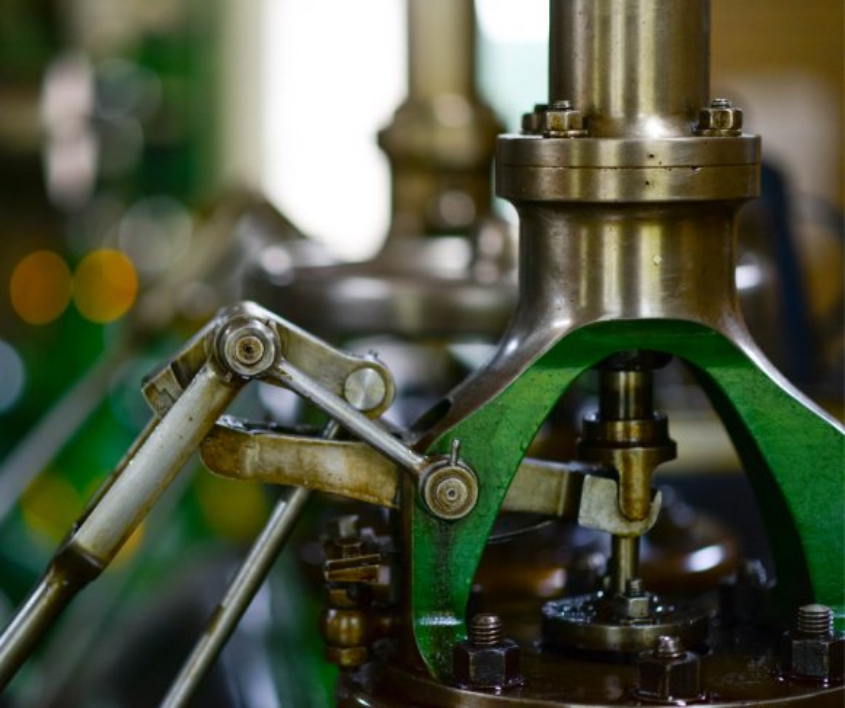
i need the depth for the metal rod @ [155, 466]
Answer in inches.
34.8 in.
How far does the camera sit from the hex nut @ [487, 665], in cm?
87.2 cm.
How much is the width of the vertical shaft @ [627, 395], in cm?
2.4 cm.
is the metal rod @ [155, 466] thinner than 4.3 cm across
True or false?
True.
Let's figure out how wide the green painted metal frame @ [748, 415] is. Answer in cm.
20.3 cm.
